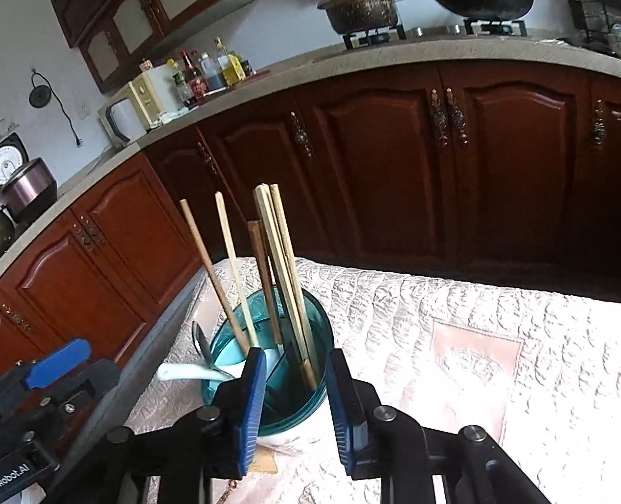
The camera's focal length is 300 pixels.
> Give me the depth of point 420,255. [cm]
95.9
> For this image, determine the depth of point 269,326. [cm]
25.8
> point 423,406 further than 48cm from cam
no
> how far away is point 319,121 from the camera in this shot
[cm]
78.5
